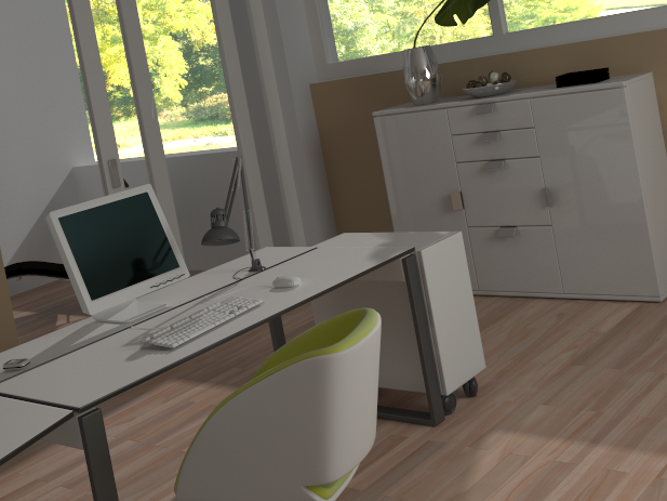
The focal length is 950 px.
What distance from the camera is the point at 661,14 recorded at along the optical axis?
191 inches

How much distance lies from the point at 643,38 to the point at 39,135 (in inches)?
202

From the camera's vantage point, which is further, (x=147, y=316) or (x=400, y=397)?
(x=400, y=397)

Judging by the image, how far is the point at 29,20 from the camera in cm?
784

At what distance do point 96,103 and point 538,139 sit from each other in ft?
7.75

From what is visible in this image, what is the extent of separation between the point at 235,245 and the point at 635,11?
2.68m

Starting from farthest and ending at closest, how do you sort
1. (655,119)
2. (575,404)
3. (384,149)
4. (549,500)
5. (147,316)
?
1. (384,149)
2. (655,119)
3. (575,404)
4. (147,316)
5. (549,500)

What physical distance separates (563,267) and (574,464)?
73.7 inches

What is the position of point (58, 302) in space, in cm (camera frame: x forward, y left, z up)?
(725, 208, -39)

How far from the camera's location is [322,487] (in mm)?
2453

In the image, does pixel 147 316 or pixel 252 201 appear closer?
pixel 147 316

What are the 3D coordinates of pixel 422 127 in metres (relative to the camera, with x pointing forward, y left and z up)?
(5.40, -0.50, 0.70)

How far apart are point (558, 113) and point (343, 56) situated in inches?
71.4

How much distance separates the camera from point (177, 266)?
3572 mm

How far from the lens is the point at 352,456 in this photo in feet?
8.03

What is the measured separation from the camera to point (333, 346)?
92.3 inches

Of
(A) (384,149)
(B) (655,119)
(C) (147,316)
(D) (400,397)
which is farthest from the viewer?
(A) (384,149)

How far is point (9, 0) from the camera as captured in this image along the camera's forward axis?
768cm

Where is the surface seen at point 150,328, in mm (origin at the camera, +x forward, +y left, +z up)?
(3246, 614, -257)

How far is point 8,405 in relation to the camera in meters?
2.70

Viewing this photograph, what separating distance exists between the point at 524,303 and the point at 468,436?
1.62 m

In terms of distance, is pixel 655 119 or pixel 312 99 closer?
pixel 655 119

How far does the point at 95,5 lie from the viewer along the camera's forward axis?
5066mm
